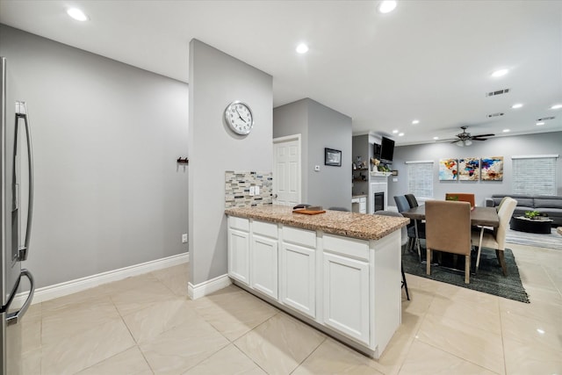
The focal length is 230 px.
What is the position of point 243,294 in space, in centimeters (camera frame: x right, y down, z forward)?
(-40, 116, 245)

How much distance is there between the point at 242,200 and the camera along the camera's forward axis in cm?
278

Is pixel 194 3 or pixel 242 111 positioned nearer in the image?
pixel 194 3

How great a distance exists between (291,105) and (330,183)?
1698mm

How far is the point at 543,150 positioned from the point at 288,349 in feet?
30.1

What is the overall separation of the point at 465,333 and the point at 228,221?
237 cm

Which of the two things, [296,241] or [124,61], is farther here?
[124,61]

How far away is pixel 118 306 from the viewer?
2.21 meters

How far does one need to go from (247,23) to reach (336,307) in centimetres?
258

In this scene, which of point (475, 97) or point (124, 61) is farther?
point (475, 97)

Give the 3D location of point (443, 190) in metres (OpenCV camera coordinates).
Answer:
(5.66, 0.09, 7.89)

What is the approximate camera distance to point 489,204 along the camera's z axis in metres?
6.75

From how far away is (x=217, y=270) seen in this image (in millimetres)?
2578

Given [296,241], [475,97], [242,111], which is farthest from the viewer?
[475,97]

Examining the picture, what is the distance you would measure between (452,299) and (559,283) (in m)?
1.55

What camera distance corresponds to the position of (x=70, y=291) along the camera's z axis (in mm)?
2430

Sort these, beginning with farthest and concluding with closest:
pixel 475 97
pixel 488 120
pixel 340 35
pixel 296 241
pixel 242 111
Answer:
pixel 488 120, pixel 475 97, pixel 242 111, pixel 340 35, pixel 296 241

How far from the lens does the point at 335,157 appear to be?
4.66m

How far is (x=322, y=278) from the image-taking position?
1.71m

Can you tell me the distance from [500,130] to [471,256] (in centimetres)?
505

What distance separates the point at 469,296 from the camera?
2.39 m

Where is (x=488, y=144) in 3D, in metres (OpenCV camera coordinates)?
(6.60, -1.37, 7.18)

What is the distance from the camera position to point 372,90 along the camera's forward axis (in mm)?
3703
